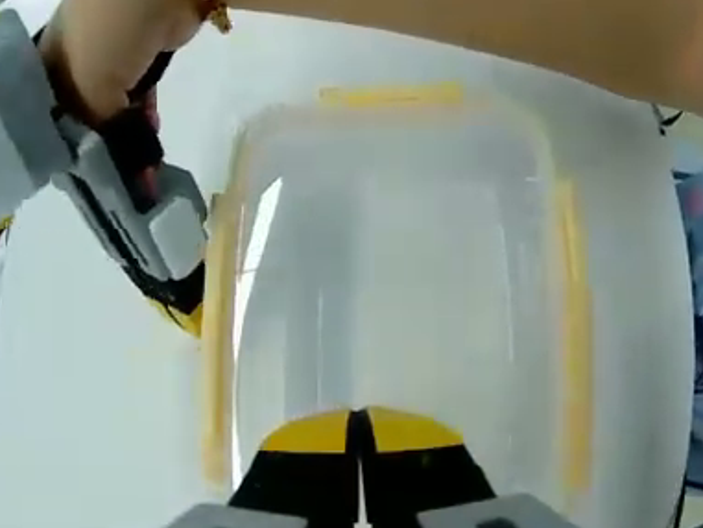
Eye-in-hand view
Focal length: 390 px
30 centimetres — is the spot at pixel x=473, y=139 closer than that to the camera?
Yep.
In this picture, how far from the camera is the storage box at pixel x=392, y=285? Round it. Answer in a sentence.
The storage box at pixel x=392, y=285 appears at a camera distance of 21 centimetres.
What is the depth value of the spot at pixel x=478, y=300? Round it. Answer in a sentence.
The spot at pixel x=478, y=300 has a depth from the camera of 21 centimetres.
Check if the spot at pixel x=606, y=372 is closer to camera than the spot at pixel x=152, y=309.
Yep.
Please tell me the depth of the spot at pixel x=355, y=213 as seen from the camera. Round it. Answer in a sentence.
Measured from the camera, the spot at pixel x=355, y=213 is 23 centimetres away.
